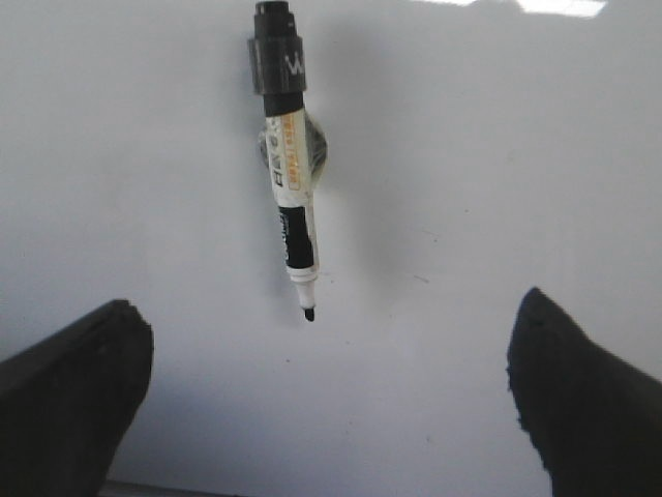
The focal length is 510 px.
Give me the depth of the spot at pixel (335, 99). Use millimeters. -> 225 mm.
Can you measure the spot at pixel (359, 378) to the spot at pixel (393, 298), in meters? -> 0.051 m.
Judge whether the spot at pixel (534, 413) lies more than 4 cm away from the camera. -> Yep.
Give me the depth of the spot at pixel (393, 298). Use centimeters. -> 25.5 cm.
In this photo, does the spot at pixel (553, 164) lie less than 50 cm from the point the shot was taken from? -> Yep.
